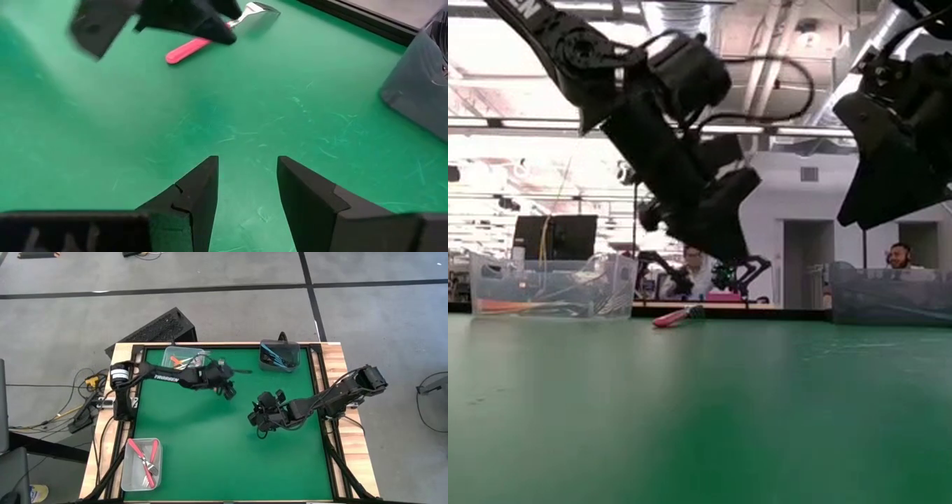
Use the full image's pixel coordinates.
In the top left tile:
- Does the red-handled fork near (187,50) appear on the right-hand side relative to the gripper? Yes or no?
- no
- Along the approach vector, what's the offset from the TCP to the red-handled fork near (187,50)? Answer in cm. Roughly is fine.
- 21cm
